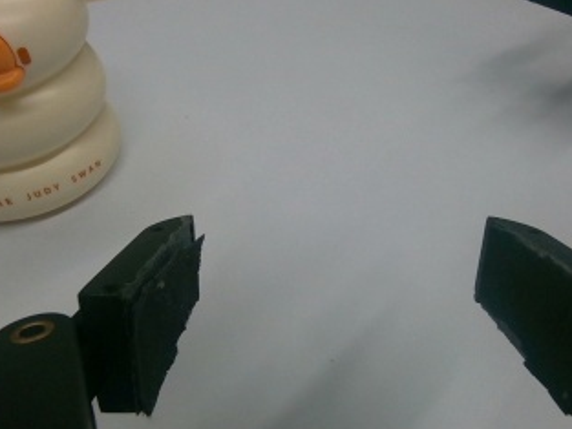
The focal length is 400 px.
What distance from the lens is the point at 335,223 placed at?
219 millimetres

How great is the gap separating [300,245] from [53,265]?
0.384 ft

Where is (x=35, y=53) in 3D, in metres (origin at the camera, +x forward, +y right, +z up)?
(0.154, -0.095, 0.061)

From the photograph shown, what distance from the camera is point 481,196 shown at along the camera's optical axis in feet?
0.801

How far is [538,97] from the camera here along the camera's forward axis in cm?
33.1

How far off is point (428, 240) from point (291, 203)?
7.9 centimetres

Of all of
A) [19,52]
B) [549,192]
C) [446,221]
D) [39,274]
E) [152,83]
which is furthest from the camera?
[152,83]

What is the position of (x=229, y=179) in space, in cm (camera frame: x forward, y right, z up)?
(23.4, -3.3, 2.0)

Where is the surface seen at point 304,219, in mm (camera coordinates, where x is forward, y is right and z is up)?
(219, 10, -3)

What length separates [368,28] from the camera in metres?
0.391

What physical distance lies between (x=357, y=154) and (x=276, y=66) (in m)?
0.117

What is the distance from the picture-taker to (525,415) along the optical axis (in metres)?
0.159

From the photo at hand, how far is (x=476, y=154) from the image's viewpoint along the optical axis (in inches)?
10.70

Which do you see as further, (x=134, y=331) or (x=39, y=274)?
(x=39, y=274)

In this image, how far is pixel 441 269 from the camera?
20.5cm

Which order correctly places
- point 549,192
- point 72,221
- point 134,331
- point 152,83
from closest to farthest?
point 134,331
point 72,221
point 549,192
point 152,83

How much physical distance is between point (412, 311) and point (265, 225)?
0.283ft

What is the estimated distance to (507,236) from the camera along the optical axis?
0.275 feet

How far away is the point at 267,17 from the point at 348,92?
139 millimetres

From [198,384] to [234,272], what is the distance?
5.3 centimetres

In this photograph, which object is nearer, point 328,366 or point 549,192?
point 328,366

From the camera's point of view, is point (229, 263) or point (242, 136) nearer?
point (229, 263)

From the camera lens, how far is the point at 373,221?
0.222 metres
